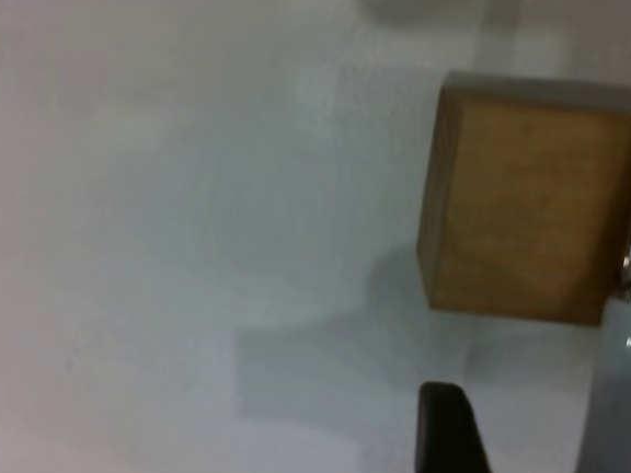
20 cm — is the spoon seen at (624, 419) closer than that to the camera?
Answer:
Yes
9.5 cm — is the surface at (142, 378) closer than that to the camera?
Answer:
No
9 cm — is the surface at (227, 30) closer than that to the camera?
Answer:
No
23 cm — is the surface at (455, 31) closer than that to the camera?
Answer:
Yes
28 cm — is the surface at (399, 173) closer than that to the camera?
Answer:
Yes
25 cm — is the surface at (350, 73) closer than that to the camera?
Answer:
Yes
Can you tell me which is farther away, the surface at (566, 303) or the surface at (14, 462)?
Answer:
surface at (14, 462)
